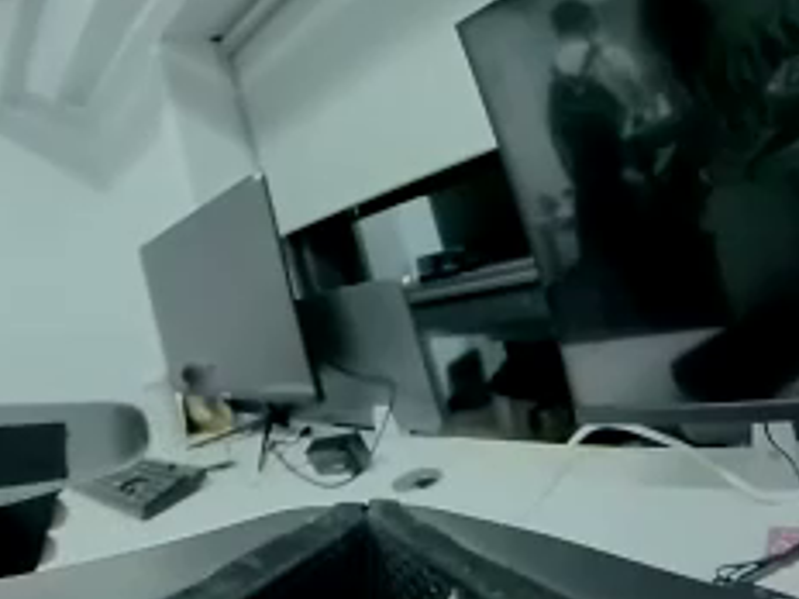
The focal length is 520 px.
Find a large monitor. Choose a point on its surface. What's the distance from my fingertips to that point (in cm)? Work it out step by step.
Where the fingertips would meet: at (325, 498), depth ≈ 10.7 cm
Large monitor: at (222, 297), depth ≈ 91.0 cm
Ahead = object depth - fingertip depth = 91.0 - 10.7 = 80.3 cm
Right of the fingertips ≈ -23.6 cm
Down from the fingertips ≈ 2.5 cm
Straight-line distance = √(ahead² + right² + down²) = √(80.3² + (-23.6)² + 2.5²) = 83.7 cm
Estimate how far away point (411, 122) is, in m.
1.018
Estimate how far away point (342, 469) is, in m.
0.706
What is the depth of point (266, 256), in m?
0.775
